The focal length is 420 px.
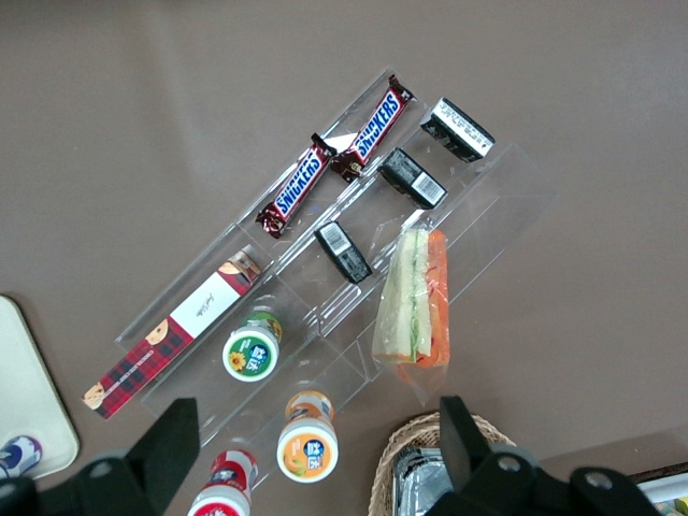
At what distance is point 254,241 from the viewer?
1.874 feet

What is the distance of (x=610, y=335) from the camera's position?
621 mm

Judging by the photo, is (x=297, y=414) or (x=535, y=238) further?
(x=535, y=238)

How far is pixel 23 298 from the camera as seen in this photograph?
56.6 cm

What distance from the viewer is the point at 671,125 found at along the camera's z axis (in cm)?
58.7

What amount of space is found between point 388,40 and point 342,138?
0.472 ft

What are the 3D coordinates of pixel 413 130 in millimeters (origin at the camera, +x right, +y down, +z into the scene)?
(88, -175, 565)

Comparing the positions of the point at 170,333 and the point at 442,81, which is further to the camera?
the point at 442,81

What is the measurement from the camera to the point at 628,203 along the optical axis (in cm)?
59.8

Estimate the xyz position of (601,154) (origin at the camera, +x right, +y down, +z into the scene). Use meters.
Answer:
(0.361, -0.149, 0.587)

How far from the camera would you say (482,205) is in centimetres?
58.8

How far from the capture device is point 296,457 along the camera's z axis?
36.7 centimetres

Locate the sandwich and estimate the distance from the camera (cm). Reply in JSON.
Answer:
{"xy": [416, 302], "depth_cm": 37.1}

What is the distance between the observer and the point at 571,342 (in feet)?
2.031

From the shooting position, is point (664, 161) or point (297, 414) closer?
point (297, 414)

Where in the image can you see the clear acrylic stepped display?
(333, 297)

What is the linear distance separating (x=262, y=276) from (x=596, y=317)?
0.496m

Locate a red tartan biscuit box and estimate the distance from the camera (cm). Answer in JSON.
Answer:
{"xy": [177, 334], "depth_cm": 47.2}

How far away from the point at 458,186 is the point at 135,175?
443mm

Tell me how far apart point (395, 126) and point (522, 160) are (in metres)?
0.189
